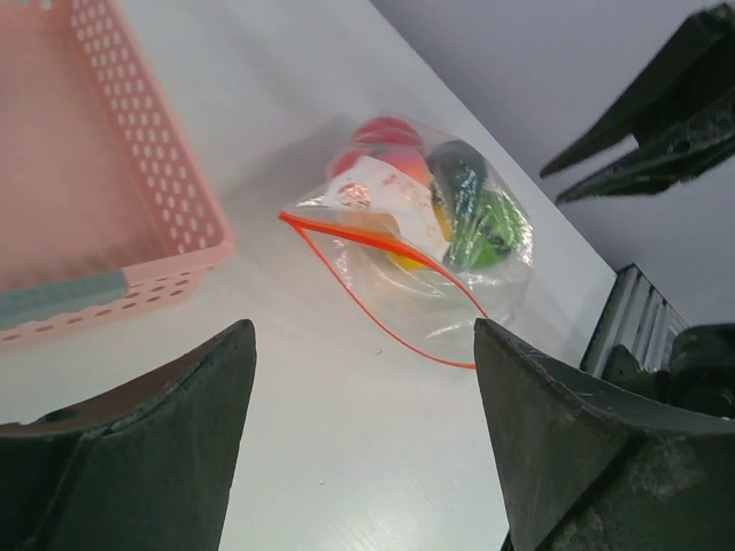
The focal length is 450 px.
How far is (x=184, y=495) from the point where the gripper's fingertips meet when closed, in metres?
0.073

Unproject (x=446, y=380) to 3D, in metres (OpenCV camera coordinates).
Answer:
(0.068, 0.094, 0.404)

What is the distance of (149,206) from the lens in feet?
1.083

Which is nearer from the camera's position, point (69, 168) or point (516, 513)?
point (516, 513)

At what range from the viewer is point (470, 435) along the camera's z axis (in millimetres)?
387

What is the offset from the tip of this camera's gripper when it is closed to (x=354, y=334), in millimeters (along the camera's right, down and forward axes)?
(-12, 30, 227)

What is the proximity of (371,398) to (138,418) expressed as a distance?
293mm

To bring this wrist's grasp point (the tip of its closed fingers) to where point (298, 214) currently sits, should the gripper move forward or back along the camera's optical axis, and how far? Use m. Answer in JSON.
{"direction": "forward", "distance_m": 0.134}

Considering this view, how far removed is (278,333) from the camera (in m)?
0.341

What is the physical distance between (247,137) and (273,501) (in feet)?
1.033

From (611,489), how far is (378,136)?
1.186ft

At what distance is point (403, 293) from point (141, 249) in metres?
0.225

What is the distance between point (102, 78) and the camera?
1.130ft

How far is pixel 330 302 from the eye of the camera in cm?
37.9

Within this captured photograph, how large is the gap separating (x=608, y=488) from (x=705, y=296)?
787mm

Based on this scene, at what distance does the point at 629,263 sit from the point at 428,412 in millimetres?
532

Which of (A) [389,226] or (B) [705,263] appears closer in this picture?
(A) [389,226]

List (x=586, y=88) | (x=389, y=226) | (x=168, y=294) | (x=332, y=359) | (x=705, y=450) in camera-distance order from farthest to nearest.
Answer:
(x=586, y=88), (x=332, y=359), (x=389, y=226), (x=168, y=294), (x=705, y=450)

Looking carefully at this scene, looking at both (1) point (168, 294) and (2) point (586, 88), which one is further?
(2) point (586, 88)

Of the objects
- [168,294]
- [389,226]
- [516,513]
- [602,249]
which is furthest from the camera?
[602,249]

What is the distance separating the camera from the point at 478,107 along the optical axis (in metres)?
0.745

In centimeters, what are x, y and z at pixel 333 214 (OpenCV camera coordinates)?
(-2.5, -4.1, 29.8)

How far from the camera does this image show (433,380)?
15.58 inches

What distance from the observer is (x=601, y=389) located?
8.8 centimetres

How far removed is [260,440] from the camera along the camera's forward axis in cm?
29.5

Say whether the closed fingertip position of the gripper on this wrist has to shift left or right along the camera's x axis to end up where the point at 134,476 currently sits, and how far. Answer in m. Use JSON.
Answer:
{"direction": "left", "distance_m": 0.036}

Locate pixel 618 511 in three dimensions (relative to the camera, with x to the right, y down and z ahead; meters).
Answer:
(0.037, 0.035, 0.066)
